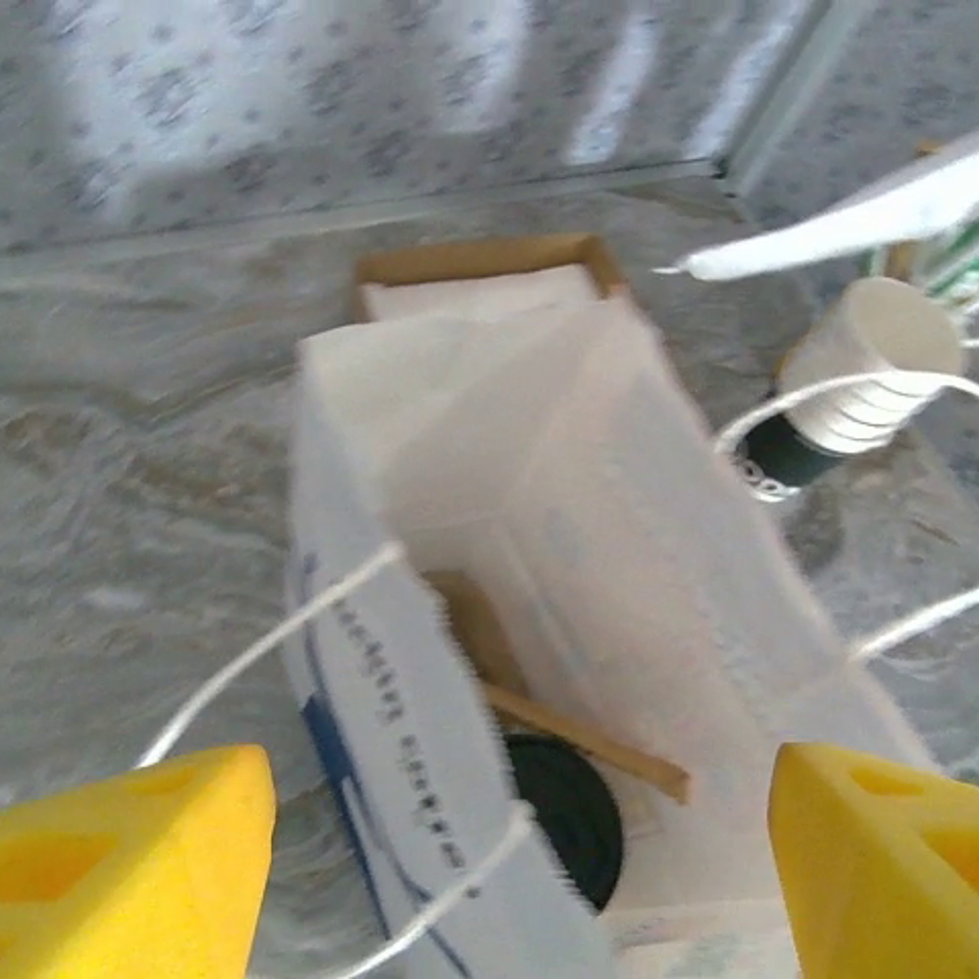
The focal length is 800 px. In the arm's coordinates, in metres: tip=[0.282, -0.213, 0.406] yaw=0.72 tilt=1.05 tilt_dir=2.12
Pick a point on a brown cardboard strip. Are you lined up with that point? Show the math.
Brown cardboard strip: at (582, 739)
Where the gripper would land if it went straight down: (302, 956)
Offset right in the picture ≈ 0.108 m
Offset up in the picture ≈ 0.086 m
Picture right, in the arm's axes = (cos(yaw), sin(yaw)) = (cos(0.72), sin(0.72)) = (0.752, 0.659)
Picture up, in the arm's axes = (-sin(yaw), cos(yaw)) = (-0.659, 0.752)
Move = offset right × picture right + offset up × picture up = 0.108 × (0.752, 0.659) + 0.086 × (-0.659, 0.752) = (0.025, 0.136) m
Target = tip + move = (0.282, -0.213) + (0.025, 0.136) = (0.307, -0.077) m
Length of the move = √(0.025² + 0.136²) = 0.138 m
Lined up (within 0.02 m)? 0.138 ≥ 0.02, so no
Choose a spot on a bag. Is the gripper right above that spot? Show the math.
Bag: at (663, 612)
Where the gripper would land if it went straight down: (302, 956)
Offset right in the picture ≈ 0.112 m
Offset up in the picture ≈ 0.114 m
Picture right, in the arm's axes = (cos(yaw), sin(yaw)) = (cos(0.72), sin(0.72)) = (0.752, 0.659)
Picture up, in the arm's axes = (-sin(yaw), cos(yaw)) = (-0.659, 0.752)
Move = offset right × picture right + offset up × picture up = 0.112 × (0.752, 0.659) + 0.114 × (-0.659, 0.752) = (0.009, 0.160) m
Target = tip + move = (0.282, -0.213) + (0.009, 0.160) = (0.291, -0.053) m
Length of the move = √(0.009² + 0.160²) = 0.160 m
Lined up (within 0.02 m)? 0.160 ≥ 0.02, so no
